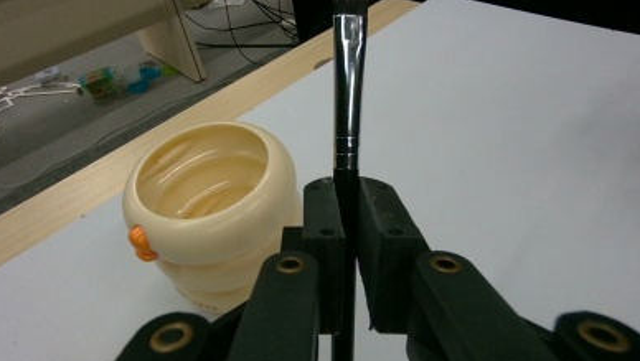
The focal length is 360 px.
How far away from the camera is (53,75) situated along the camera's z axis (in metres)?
1.911

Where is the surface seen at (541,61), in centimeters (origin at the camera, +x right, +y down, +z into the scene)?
(26.1, -14.0, 42.2)

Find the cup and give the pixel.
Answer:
[207, 215]

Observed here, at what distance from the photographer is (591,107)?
1.185 ft

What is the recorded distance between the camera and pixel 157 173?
0.758ft

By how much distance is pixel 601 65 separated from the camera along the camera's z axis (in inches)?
16.06

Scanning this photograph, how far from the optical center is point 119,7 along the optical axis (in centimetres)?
132.0

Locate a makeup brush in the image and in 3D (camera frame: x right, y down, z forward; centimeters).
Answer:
[347,109], at (0.7, -1.8, 8.9)

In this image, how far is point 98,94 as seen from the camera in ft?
5.694

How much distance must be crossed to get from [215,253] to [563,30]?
516 mm

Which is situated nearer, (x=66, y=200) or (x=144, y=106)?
(x=66, y=200)

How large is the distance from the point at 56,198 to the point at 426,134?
390 mm

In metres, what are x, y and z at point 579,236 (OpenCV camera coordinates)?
(0.194, 0.042, 0.267)

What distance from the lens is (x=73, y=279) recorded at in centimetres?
28.0

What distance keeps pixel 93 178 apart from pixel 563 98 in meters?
0.512

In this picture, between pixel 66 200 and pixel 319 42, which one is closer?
pixel 66 200

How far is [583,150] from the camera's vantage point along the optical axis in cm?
32.4

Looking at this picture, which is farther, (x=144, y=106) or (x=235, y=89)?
(x=144, y=106)

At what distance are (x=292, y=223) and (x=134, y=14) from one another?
149.9cm
